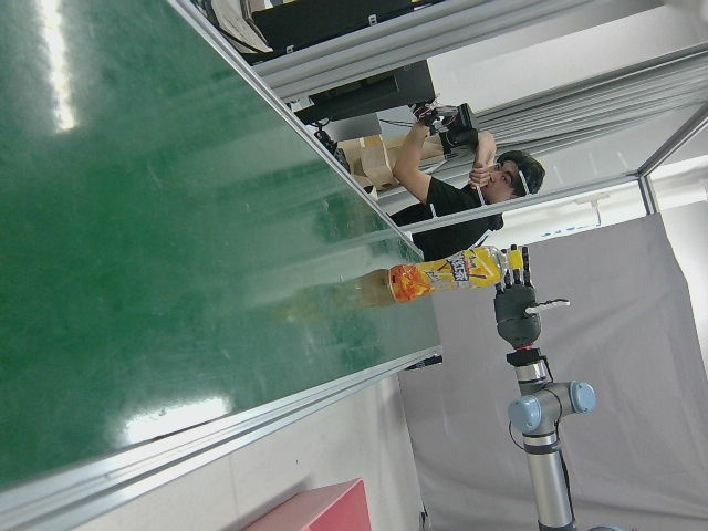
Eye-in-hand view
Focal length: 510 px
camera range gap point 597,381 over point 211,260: 126.1 centimetres
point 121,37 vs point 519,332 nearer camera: point 121,37
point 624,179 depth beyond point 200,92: 125.5 centimetres
